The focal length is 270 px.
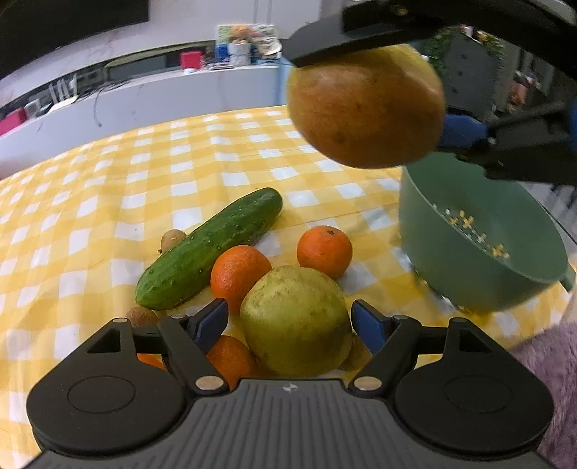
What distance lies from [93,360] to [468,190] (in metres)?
0.369

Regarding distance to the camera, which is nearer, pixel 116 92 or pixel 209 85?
pixel 116 92

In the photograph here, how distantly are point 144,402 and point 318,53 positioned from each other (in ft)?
0.363

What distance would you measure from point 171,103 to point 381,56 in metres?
1.629

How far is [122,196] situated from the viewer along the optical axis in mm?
274

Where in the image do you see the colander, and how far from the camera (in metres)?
(450, 252), 0.164 metres

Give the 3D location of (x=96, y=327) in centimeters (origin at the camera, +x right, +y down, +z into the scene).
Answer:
(-14.9, 6.6, 16.0)

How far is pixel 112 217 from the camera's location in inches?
9.37

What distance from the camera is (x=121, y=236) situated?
0.222m

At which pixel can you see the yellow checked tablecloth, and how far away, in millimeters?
(108, 216), 238 millimeters

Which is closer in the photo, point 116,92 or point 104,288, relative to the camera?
point 104,288

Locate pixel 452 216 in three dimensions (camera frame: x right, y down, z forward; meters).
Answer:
(0.204, -0.030, 0.294)

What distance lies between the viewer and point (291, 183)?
312mm

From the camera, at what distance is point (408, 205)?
0.645 ft

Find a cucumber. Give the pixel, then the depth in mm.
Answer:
(211, 247), 193 mm

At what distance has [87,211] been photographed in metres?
0.244

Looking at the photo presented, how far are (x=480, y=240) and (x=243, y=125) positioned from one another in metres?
0.407

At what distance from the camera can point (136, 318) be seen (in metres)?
0.154

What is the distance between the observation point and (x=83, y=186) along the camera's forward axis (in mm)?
279

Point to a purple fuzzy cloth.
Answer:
(555,360)

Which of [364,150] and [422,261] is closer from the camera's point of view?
[364,150]
